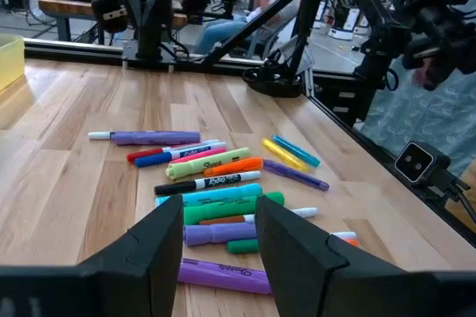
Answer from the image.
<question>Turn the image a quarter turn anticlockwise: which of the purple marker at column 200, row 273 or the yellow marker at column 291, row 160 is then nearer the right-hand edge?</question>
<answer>the purple marker</answer>
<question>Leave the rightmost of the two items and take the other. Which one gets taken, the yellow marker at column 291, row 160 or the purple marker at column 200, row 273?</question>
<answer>the purple marker</answer>
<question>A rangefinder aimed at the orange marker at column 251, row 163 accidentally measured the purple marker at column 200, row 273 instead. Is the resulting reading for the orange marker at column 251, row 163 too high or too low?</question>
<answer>too low</answer>
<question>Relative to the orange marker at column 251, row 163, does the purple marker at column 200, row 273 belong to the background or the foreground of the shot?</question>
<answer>the foreground</answer>
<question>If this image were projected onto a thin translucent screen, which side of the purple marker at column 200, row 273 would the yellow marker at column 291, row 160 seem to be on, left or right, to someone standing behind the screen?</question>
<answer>left</answer>
